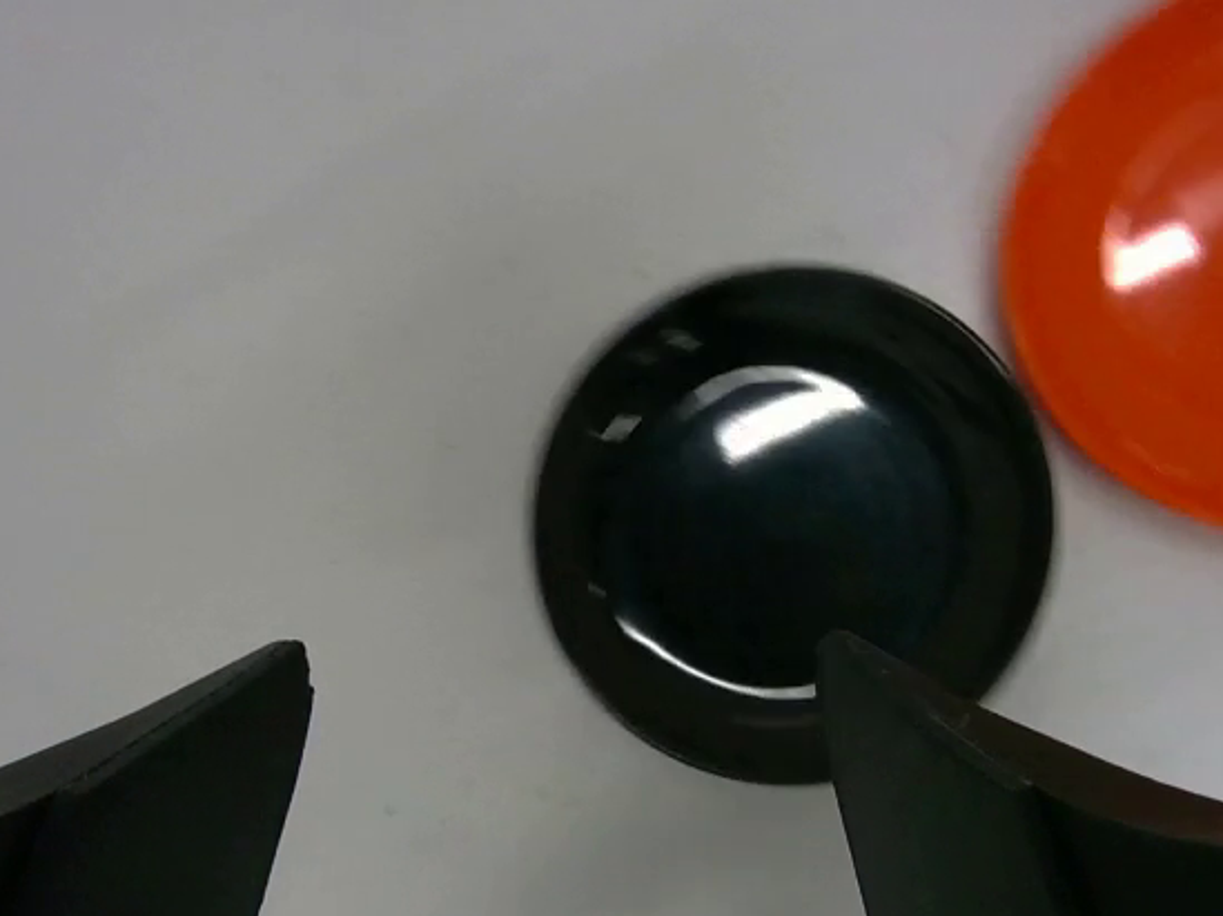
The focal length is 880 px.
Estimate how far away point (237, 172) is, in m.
0.329
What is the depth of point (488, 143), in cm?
29.8
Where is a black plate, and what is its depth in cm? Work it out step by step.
Pixel: (798, 458)
Edge pixels: (562, 641), (1018, 392)
Size in pixels = √((1018 - 562)² + (641 - 392)²) = 520 px
Physical size ≈ 14.8 cm
Distance = focal length · physical size / size in pixels = 880 · 14.8 / 520 = 25.0 cm
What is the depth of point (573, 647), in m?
0.275
